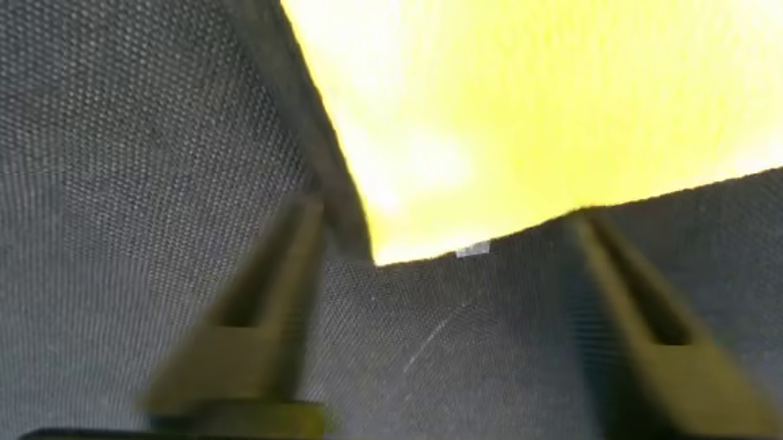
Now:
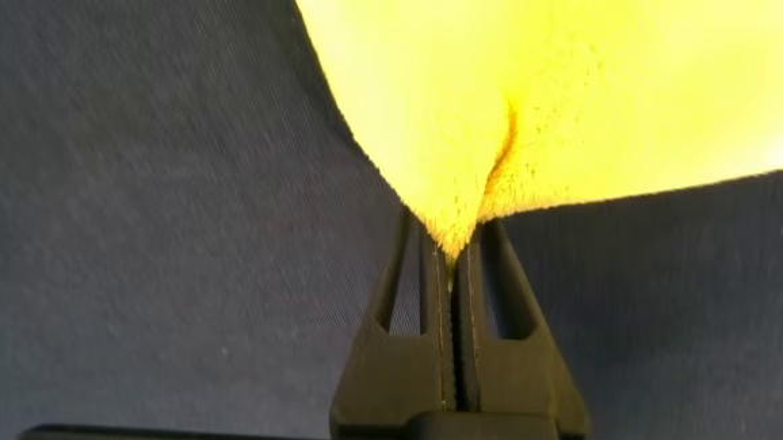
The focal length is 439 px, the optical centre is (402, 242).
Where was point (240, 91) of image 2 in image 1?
[166, 39]
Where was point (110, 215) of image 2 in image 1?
[17, 206]
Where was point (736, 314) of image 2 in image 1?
out of view
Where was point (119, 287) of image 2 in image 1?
[46, 292]
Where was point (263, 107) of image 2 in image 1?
[200, 62]
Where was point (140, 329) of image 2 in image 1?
[79, 338]
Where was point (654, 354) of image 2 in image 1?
hidden
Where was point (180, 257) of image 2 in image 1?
[116, 256]
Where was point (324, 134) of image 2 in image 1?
[285, 99]
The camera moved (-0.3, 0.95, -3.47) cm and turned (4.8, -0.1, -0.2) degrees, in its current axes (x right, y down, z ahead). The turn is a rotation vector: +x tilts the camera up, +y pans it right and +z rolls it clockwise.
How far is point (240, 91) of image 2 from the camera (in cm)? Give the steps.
In image 1: (166, 39)
Lens distortion: small
Corrected for the turn = (166, 39) rotated by (-4.8, 0.1, 0.2) degrees = (176, 81)
Disparity in x = 176 - 240 = -64 px
Pixels from centre = 176 - 402 = -226 px
Depth = (focal length × move right - pixels from centre × move ahead) / disparity = (439 × (-0.3) - (-226) × (-3.47)) / (-64) = (-131.7 - 784.22) / (-64) = -915.92 / (-64) = 14.3 cm
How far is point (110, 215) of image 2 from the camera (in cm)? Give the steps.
In image 1: (17, 206)
Lens distortion: small
Corrected for the turn = (17, 206) rotated by (-4.8, 0.1, 0.2) degrees = (20, 242)
Disparity in x = 20 - 110 = -90 px
Pixels from centre = 20 - 402 = -382 px
Depth = (focal length × move right - pixels from centre × move ahead) / disparity = (439 × (-0.3) - (-382) × (-3.47)) / (-90) = (-131.7 - 1325.54) / (-90) = -1457.24 / (-90) = 16.2 cm
